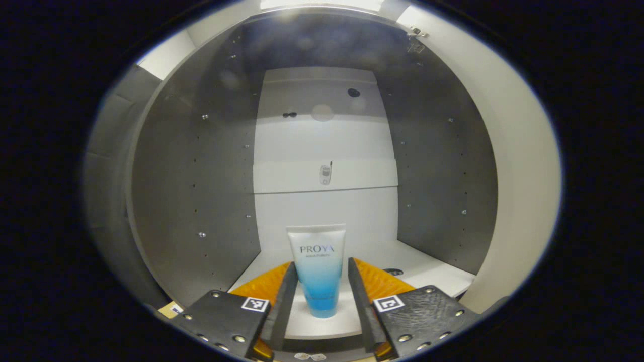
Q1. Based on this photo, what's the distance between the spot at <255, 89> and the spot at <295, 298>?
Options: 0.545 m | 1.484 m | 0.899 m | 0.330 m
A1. 0.545 m

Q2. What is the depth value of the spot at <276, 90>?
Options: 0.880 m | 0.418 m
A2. 0.418 m

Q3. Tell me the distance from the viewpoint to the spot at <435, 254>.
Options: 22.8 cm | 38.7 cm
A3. 22.8 cm

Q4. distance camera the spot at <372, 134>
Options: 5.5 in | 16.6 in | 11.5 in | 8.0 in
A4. 16.6 in

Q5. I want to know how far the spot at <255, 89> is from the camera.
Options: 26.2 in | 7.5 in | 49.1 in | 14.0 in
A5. 14.0 in

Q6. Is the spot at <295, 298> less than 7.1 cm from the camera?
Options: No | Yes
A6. No

